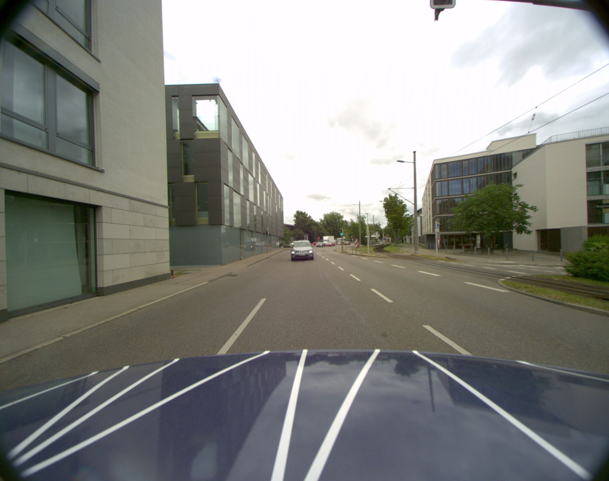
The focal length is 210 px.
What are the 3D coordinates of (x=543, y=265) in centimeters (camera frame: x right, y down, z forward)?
(1593, 151, 1435)

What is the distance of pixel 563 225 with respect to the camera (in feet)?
69.7

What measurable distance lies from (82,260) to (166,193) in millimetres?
4071

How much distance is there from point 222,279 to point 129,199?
16.3 ft

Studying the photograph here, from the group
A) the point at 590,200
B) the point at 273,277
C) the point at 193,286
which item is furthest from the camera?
the point at 590,200

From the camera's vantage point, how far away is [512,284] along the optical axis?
7.55 meters

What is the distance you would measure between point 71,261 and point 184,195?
34.8 feet

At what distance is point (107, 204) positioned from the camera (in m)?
6.79

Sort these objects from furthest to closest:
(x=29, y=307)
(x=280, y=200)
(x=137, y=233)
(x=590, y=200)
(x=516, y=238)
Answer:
(x=280, y=200) > (x=516, y=238) > (x=590, y=200) > (x=137, y=233) > (x=29, y=307)

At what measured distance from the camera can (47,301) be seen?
545 cm

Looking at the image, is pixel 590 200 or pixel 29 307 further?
pixel 590 200

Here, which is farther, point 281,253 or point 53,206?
point 281,253

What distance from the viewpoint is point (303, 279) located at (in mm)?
9510

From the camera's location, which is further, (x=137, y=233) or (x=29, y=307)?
(x=137, y=233)

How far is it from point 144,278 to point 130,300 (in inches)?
70.4

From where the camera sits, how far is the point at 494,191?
73.3 feet

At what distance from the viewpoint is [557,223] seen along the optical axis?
21428mm

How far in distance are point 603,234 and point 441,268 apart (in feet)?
54.7

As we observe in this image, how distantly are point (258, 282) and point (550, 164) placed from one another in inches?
1220

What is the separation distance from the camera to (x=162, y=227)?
9334 mm

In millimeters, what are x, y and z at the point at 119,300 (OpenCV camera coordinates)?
(-5840, 1799, 6724)

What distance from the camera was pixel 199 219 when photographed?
52.0 feet

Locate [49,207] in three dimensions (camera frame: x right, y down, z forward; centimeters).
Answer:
(-649, -90, 542)
